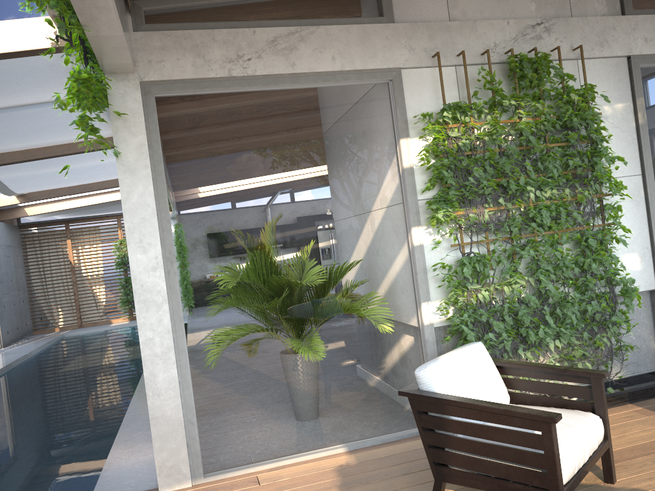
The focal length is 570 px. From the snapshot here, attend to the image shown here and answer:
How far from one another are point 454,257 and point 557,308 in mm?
854

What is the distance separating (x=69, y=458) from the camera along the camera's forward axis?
16.0ft

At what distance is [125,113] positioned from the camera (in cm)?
355

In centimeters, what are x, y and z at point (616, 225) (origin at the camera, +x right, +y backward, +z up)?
(222, -436, 15)

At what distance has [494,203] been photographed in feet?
13.6

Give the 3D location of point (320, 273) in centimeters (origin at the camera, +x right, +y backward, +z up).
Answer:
(-5, -398, -20)

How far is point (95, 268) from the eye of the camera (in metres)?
16.7

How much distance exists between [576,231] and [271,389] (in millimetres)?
2587

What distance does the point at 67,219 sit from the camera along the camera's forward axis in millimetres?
16023

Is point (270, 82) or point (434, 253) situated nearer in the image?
point (270, 82)

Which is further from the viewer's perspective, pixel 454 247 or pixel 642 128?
pixel 642 128

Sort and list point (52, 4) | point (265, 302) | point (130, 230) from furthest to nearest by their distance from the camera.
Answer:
point (265, 302) → point (130, 230) → point (52, 4)

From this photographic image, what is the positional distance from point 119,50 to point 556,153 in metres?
3.23

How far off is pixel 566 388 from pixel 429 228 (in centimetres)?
149

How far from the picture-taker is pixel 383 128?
412cm

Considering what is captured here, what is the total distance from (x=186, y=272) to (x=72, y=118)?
4.76 metres

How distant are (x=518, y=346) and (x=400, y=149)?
5.52 ft

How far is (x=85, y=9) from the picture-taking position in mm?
2710

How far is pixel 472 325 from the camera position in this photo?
13.2 feet

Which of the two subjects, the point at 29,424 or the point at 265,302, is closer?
the point at 265,302

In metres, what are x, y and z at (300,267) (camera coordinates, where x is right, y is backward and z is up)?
(-0.18, -3.95, -0.15)

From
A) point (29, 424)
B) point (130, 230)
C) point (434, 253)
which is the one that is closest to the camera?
point (130, 230)

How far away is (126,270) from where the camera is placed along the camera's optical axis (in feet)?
53.4
